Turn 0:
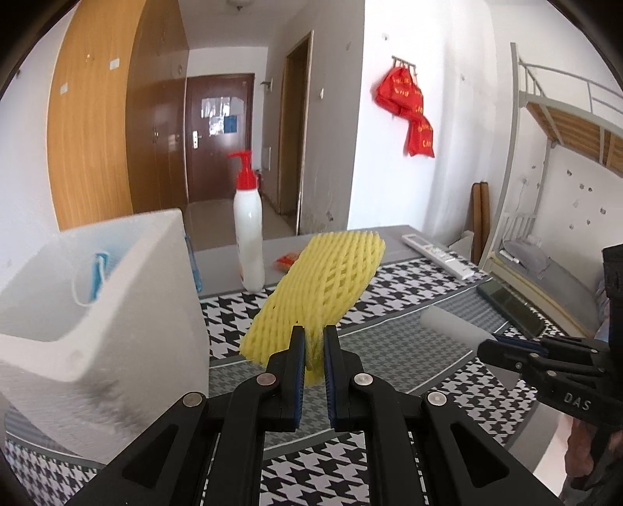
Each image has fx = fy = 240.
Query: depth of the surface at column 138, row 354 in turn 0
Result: around 8.4 cm
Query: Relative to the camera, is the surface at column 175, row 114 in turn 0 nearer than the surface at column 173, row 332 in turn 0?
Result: nope
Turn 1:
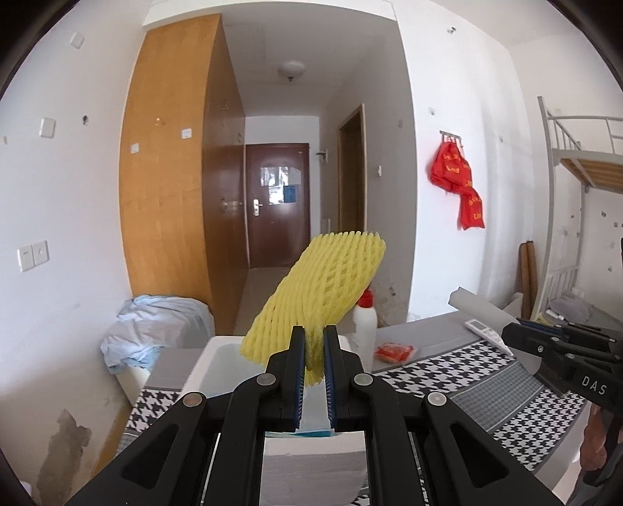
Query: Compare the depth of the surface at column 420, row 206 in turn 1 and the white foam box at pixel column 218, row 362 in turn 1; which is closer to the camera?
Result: the white foam box at pixel column 218, row 362 in turn 1
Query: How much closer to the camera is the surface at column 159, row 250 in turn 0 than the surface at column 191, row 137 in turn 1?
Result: 95.8 cm
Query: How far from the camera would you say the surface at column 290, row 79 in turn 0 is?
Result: around 199.3 cm
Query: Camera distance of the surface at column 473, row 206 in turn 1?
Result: around 131.5 cm
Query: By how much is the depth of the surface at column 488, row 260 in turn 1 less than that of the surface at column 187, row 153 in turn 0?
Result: 130.8 cm
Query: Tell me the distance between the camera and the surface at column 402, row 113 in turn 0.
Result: around 113.0 cm
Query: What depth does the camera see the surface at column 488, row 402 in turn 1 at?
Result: around 30.7 cm
